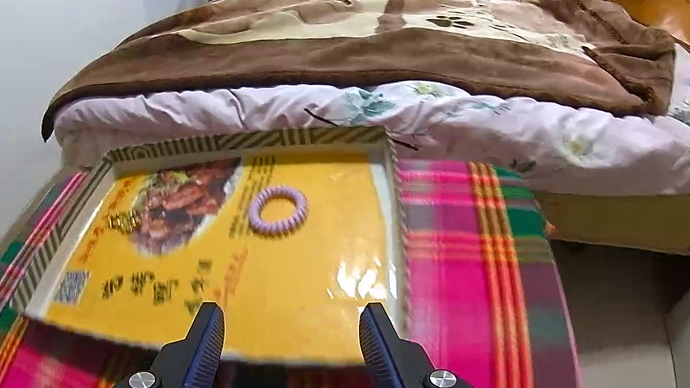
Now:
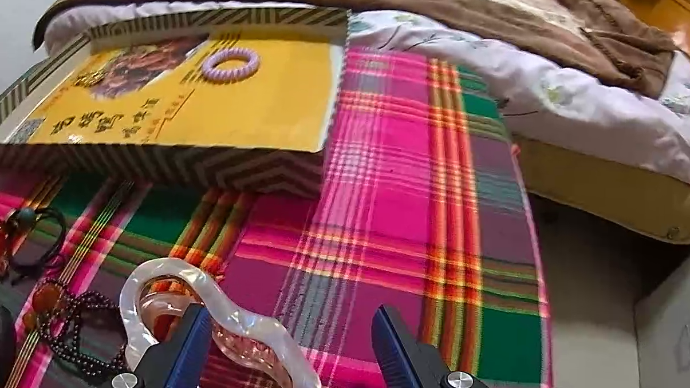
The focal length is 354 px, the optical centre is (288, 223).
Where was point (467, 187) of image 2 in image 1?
[521, 332]
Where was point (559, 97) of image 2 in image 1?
[581, 148]
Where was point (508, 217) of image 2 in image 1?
[556, 351]
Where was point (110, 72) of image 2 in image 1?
[145, 213]
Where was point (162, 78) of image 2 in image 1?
[208, 227]
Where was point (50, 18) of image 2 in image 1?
[56, 109]
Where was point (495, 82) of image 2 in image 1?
[520, 147]
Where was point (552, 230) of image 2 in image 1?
[579, 261]
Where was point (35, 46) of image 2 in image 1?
[44, 137]
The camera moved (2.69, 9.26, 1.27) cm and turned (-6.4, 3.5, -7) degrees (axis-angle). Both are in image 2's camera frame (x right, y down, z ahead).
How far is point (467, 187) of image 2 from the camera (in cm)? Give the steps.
Same point in image 1: (521, 332)
Lens distortion: too large to triangulate
Depth ≈ 19.8 cm
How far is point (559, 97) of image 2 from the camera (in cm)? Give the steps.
Same point in image 1: (581, 148)
Lens distortion: too large to triangulate
Depth ≈ 42.2 cm
